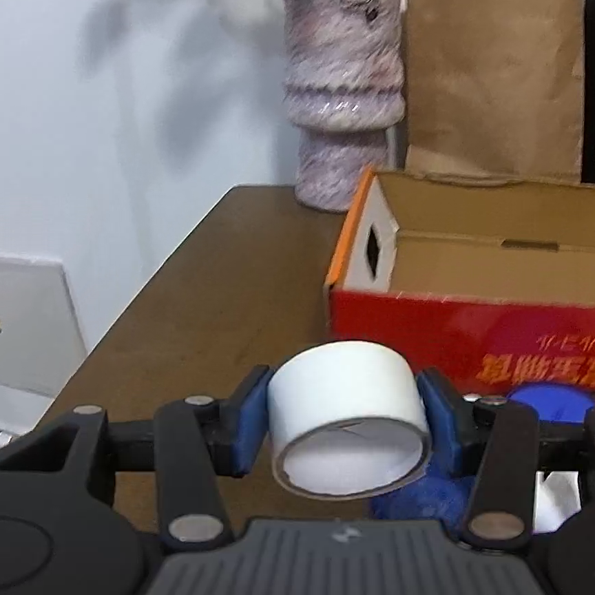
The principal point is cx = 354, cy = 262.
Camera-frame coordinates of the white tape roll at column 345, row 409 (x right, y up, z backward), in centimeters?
[-0.1, -3.6, -11.5]

